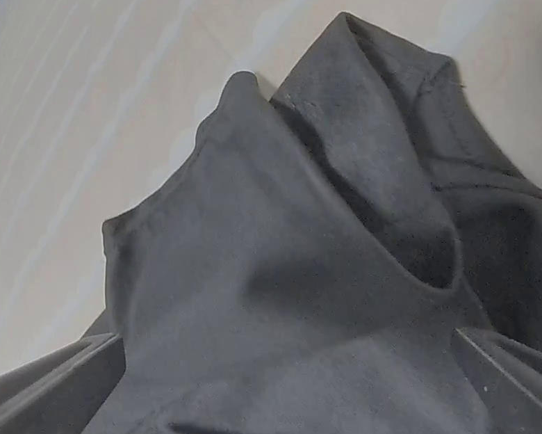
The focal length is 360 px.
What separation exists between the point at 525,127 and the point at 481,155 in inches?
0.73

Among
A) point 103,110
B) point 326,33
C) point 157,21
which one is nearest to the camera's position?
point 326,33

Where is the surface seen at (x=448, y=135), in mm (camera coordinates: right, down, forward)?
(60, -26, 111)

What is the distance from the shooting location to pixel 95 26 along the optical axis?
0.290 m

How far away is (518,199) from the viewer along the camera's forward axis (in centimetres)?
10.0

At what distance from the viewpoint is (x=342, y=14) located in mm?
132

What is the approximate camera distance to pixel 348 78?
127mm

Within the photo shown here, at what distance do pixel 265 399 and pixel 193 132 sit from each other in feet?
0.449

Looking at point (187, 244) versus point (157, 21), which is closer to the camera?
point (187, 244)

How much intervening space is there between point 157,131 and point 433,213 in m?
0.168

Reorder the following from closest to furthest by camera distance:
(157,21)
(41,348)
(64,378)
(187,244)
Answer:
(64,378)
(187,244)
(157,21)
(41,348)

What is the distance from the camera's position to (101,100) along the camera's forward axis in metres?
0.262

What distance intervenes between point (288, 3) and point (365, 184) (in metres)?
0.105

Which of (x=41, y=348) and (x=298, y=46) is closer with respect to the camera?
(x=298, y=46)

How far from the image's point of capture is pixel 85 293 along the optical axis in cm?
25.2

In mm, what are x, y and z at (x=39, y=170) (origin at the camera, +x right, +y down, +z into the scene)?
(-240, -41, 333)

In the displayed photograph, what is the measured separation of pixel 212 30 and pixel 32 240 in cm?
28.6

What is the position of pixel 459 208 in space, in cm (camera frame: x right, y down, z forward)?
(6.1, -0.1, 10.8)

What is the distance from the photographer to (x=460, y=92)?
112 mm

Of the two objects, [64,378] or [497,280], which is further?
[497,280]

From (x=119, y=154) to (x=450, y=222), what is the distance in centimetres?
21.1

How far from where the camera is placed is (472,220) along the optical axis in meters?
0.106

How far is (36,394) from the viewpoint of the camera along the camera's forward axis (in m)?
0.063
